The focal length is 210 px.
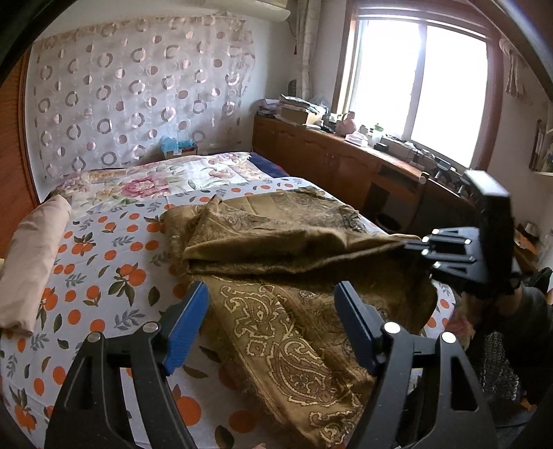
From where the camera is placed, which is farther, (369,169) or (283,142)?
(283,142)

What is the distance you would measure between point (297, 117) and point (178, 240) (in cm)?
178.0

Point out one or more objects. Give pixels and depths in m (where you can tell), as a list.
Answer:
- olive-gold paisley cloth [290, 263]: 0.220 m
- wooden cabinet [346, 162]: 1.441 m
- rolled beige cloth [31, 263]
- floral quilt [156, 180]: 1.017 m
- orange-print bedsheet [104, 263]: 0.218 m

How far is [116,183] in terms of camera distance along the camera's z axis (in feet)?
3.079

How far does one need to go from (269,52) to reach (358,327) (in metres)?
2.543

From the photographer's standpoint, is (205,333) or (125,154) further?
(125,154)

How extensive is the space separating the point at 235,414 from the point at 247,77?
7.818 feet

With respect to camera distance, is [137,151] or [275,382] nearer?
[275,382]

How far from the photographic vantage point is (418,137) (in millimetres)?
1315

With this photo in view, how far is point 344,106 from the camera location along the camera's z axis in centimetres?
172.8

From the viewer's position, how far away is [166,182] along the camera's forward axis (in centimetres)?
101.1

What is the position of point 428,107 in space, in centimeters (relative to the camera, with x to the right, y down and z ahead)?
(125.4, -100.0, 112.6)

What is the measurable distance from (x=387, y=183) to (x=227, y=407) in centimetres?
145.6

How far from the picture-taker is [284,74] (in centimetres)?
194.4

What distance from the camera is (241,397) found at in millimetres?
138

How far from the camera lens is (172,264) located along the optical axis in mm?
245

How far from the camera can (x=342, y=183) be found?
1520 millimetres

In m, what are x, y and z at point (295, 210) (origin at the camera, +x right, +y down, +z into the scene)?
(0.042, -0.039, 0.359)
